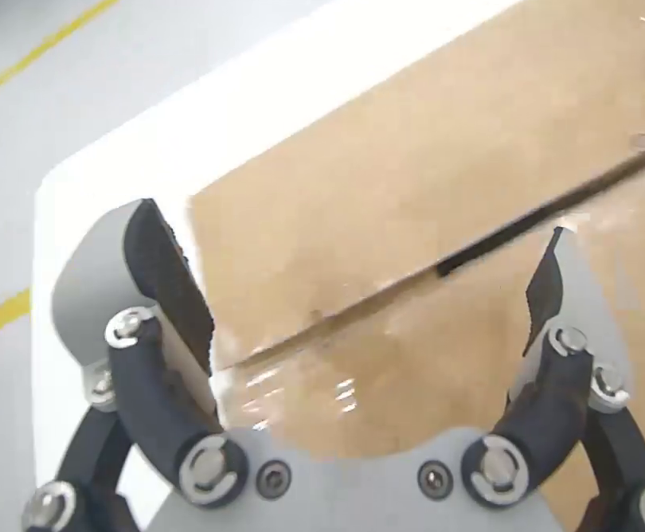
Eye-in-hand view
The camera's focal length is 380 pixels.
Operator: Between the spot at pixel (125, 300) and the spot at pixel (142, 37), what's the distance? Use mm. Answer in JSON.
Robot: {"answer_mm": 1986}
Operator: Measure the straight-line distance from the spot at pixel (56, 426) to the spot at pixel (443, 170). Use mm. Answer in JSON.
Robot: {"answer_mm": 513}
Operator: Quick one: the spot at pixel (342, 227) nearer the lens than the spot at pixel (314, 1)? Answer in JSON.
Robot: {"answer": true}
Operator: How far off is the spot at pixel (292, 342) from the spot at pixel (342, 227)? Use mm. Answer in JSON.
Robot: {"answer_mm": 65}
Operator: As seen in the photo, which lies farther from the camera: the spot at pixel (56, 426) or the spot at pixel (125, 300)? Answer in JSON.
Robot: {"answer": "spot at pixel (56, 426)"}
